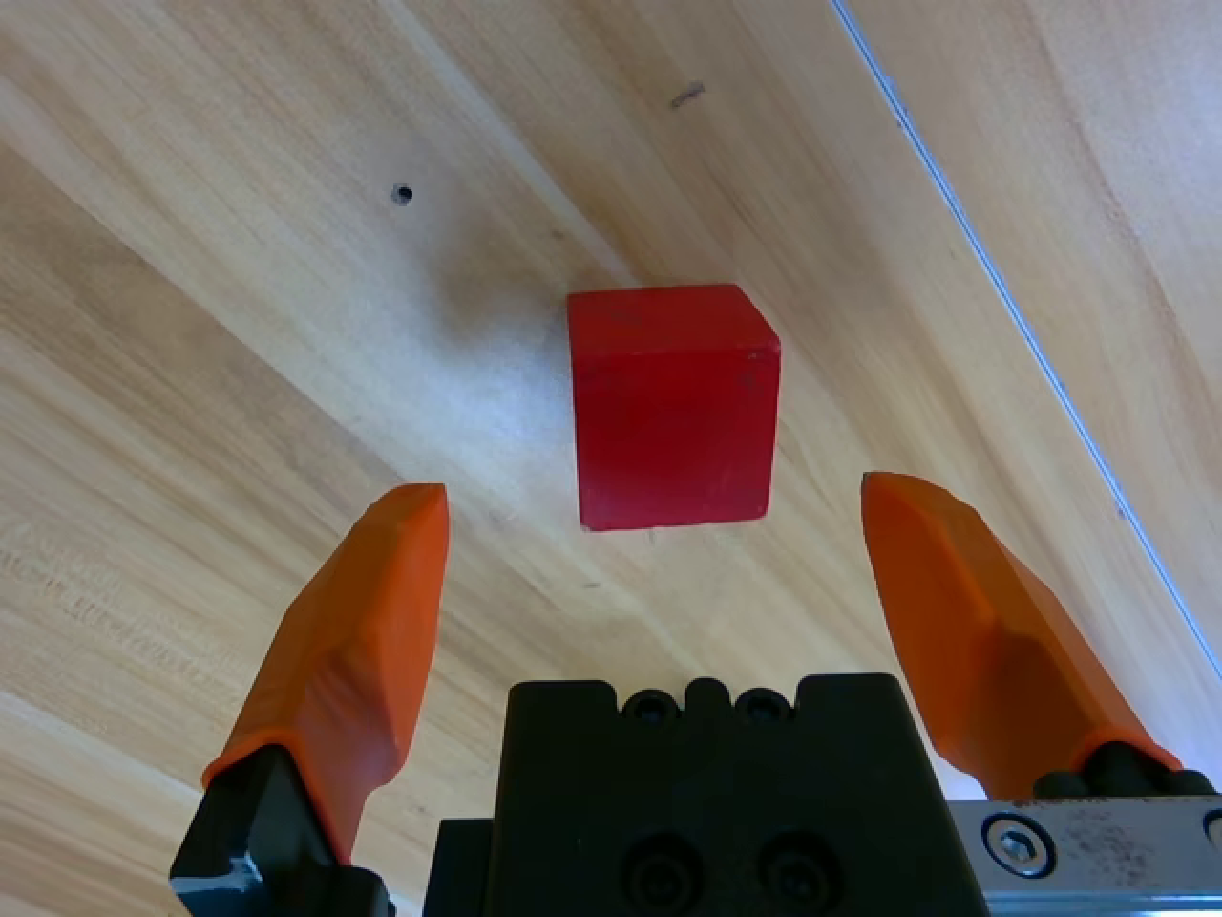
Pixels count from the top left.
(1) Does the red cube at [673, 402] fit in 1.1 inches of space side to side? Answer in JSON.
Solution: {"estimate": false}
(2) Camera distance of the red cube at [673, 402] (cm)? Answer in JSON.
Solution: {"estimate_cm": 14.4}
